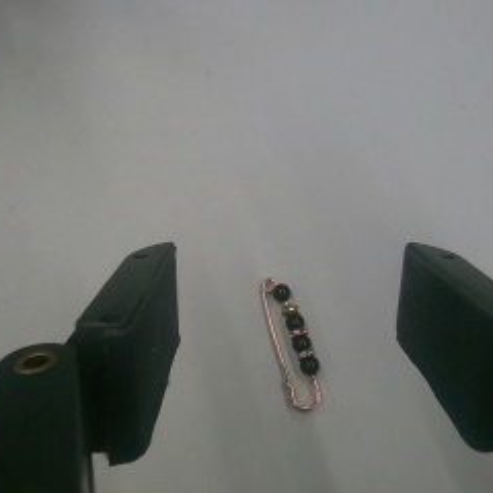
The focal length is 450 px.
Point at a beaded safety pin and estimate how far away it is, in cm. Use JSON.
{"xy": [270, 288], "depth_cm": 18.9}
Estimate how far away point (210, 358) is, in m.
0.18
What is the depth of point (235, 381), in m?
0.17
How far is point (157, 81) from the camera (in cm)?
24.0
